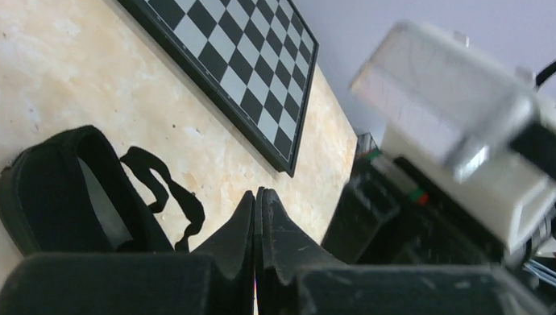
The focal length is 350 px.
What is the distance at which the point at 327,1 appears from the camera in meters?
0.66

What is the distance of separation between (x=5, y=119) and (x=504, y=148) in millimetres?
270

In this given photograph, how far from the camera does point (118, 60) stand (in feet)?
0.99

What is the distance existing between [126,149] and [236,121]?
0.15 meters

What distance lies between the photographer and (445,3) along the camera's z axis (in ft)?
2.00

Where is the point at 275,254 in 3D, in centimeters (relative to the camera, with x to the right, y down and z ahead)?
(-0.1, 2.3, 8.4)

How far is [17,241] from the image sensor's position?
202 mm

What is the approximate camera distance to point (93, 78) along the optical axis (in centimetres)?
27.8

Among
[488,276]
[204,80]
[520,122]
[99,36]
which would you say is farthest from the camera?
[204,80]

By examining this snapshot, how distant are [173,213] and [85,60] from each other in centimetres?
15.0

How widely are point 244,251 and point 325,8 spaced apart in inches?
26.16

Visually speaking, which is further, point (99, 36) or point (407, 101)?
point (99, 36)

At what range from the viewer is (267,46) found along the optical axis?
1.617 ft

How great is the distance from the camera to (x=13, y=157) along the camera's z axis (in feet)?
0.71

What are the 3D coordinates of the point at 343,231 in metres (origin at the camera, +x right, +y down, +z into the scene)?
(0.026, 0.030, 0.143)

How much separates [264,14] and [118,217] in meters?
0.39

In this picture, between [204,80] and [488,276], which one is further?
[204,80]

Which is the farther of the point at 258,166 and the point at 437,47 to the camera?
the point at 258,166

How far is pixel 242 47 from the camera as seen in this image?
1.444 feet

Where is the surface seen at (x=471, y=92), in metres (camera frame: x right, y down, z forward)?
(0.045, -0.015, 0.083)

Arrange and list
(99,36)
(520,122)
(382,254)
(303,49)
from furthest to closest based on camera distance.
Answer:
(303,49), (99,36), (382,254), (520,122)

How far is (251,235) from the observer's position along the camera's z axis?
9.8 cm

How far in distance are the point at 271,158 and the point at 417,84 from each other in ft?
1.19
